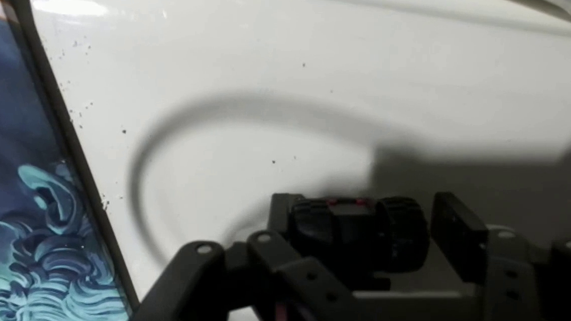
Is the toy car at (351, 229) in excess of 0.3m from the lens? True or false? False
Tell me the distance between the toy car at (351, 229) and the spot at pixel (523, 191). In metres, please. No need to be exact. 0.10m
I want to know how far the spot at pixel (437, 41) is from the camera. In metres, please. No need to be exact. 0.15m
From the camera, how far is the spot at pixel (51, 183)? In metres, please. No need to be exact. 0.17m
